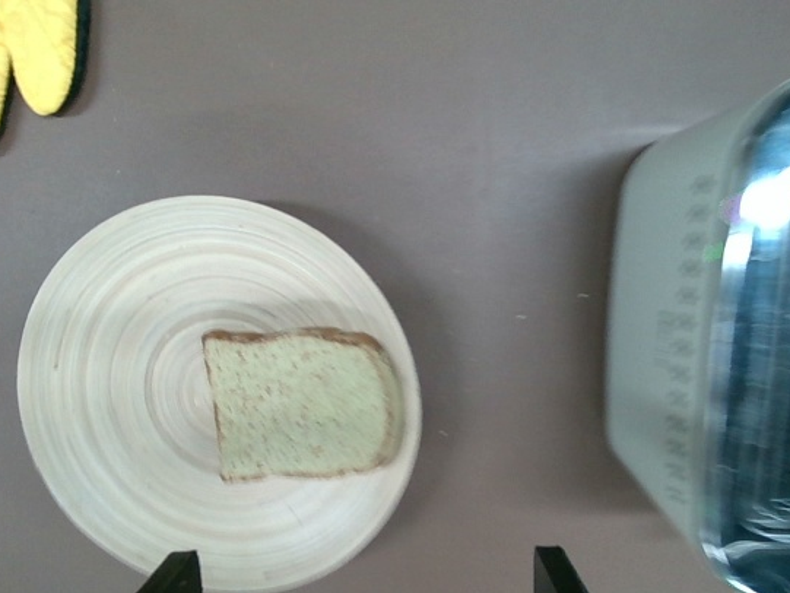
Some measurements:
The gripper is lined up with the toaster at pixel (x=754, y=393) once it moves 17 centimeters to the right and 3 centimeters up.
For alignment with the bread at pixel (x=307, y=405), the direction of travel is left.
For the fingers to line up with the plate at pixel (x=110, y=424), the hand should shift 22 centimeters to the left.
